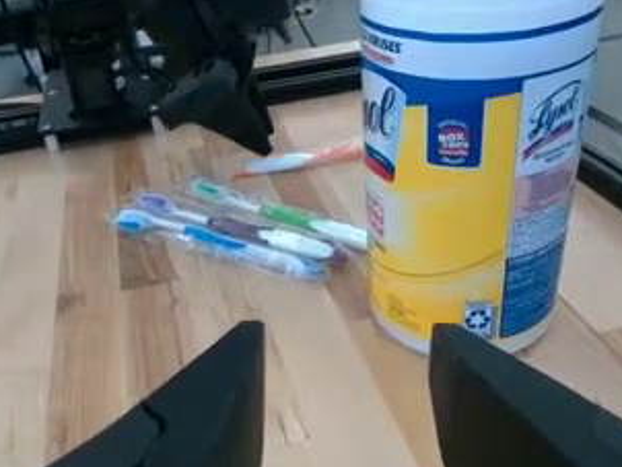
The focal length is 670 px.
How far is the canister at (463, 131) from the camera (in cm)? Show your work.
Real size: about 10.2 cm
Edge pixels: (363, 127), (581, 137)
Apparent size = sqrt((581 - 363)^2 + (137 - 127)^2) = 218 px
Distance = focal length * real size / apparent size = 670 * 10.2 / 218 = 31.3 cm
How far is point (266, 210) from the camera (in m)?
0.518
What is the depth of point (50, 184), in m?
0.609
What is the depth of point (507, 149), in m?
0.297
